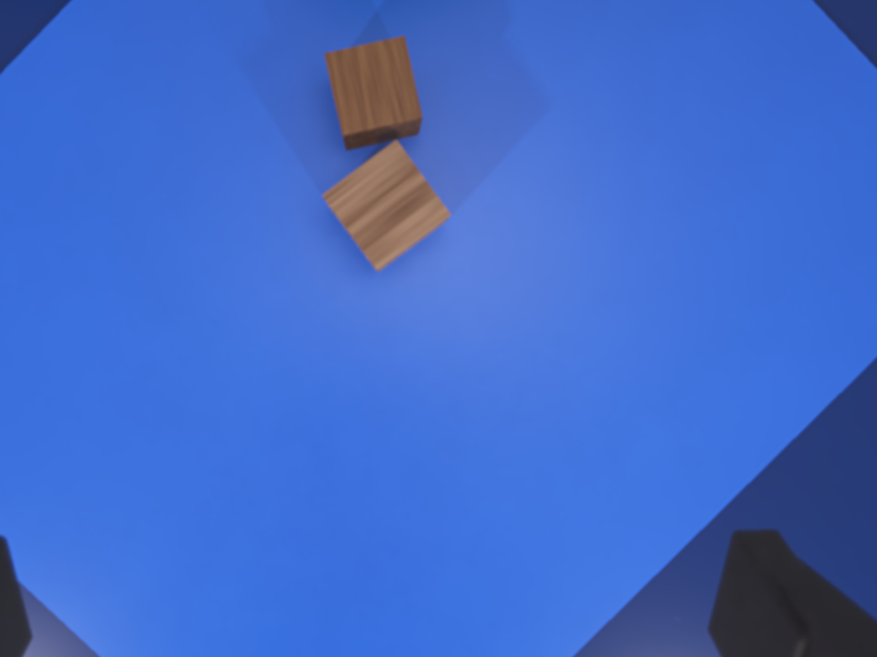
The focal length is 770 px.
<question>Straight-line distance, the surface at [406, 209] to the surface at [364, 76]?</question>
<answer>2.1 in</answer>
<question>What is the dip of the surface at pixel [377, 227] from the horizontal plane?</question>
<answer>0 degrees</answer>
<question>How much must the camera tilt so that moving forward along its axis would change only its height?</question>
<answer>5 degrees</answer>
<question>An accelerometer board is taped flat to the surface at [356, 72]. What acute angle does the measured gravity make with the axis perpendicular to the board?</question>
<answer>0 degrees</answer>
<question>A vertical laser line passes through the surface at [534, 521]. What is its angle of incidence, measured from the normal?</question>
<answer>0 degrees</answer>
